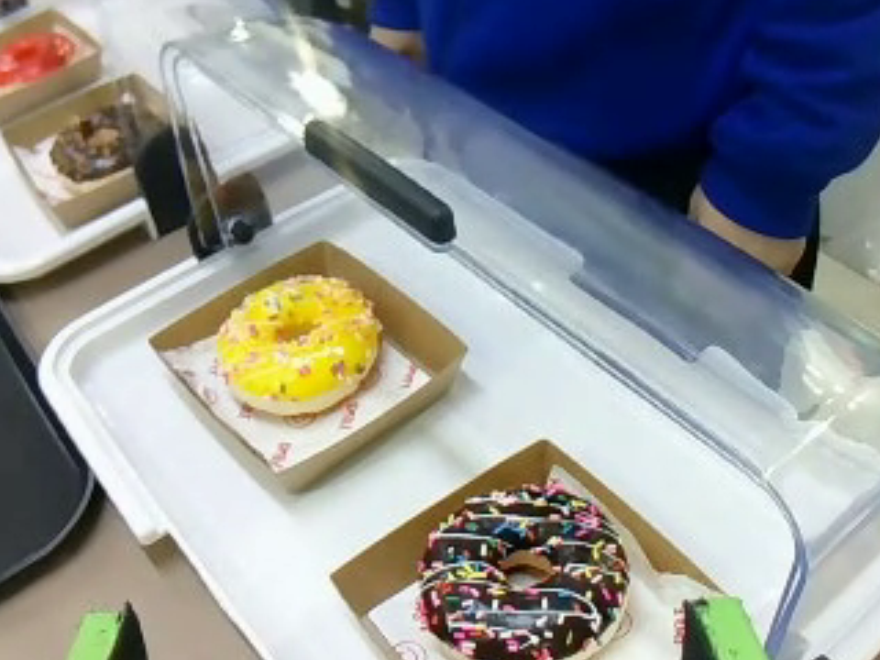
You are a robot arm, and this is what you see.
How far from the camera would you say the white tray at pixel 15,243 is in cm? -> about 68.3 centimeters
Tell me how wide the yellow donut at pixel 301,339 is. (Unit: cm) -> about 9.4 centimeters
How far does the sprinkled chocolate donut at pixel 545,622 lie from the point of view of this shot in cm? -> about 41.0 centimeters
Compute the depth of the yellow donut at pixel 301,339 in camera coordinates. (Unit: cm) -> about 55.3 centimeters
